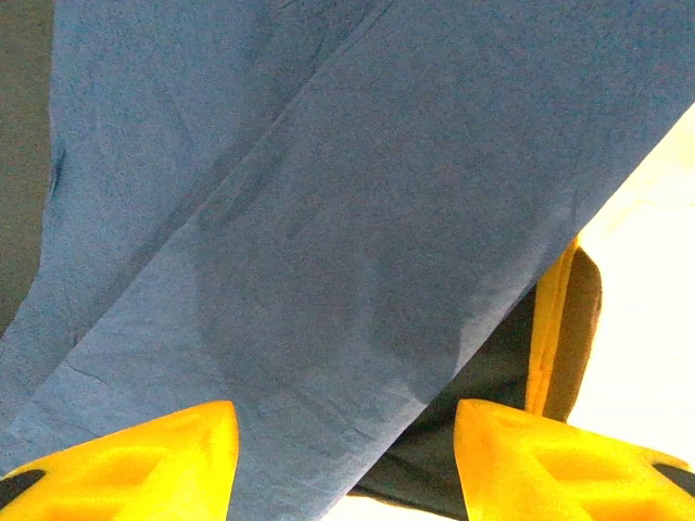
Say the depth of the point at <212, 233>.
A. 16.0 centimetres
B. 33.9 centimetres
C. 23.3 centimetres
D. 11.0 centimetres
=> D.
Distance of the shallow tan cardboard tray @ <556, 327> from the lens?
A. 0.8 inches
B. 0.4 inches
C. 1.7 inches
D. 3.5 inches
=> D.
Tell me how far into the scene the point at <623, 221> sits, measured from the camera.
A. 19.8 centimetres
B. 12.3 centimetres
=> B.
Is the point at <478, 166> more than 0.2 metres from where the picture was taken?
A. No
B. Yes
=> A.
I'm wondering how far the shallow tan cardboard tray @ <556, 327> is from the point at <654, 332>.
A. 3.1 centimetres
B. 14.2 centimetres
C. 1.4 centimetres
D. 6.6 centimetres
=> D.
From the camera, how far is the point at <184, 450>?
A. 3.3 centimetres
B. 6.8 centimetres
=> B.
